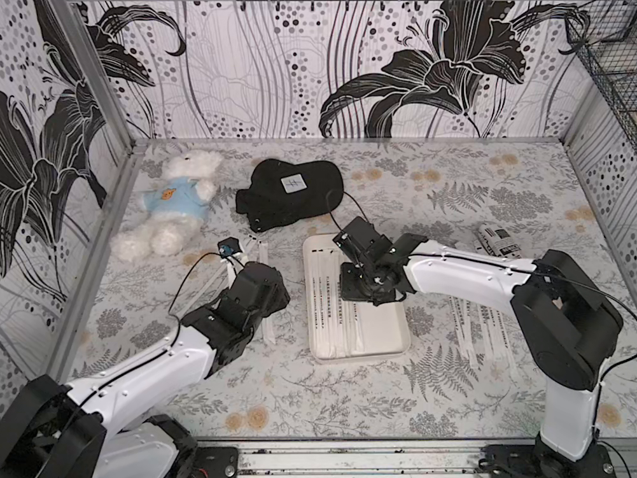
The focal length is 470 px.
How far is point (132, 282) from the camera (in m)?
0.984
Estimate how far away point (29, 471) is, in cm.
43.1
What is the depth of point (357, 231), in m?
0.742
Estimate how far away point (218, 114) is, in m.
1.215
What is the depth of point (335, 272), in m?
0.974
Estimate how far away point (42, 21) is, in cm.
90.9
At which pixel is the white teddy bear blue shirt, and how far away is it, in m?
(173, 219), 1.002 m
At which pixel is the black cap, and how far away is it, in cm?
(279, 193), 108.7 cm
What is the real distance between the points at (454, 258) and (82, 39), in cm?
90.1
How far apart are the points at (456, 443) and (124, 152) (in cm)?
105.4
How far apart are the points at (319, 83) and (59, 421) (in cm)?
87.7
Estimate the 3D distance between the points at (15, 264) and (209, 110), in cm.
55.9
